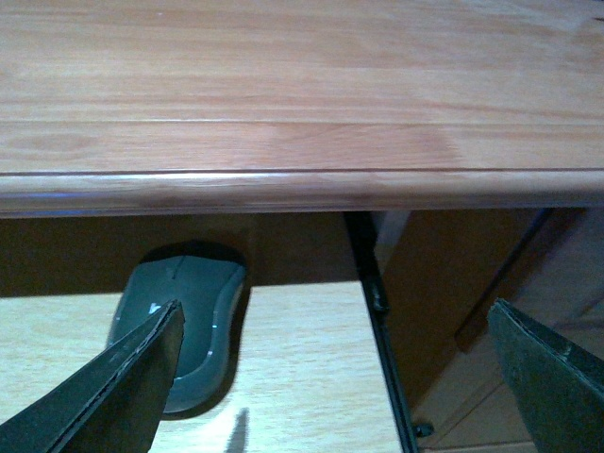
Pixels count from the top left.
Prompt: Left of the end effector or right of it, where's the mouse seen at (x=200, y=274)?
Response: To line up with the mouse seen at (x=200, y=274), the gripper must shift left.

Prompt: How far in the gripper's pointing direction does the mouse seen at (x=200, y=274) lie beyond the fingertips? Measure in m.
Response: The fingertips would draw even with the mouse seen at (x=200, y=274) after a forward move of 0.07 m.

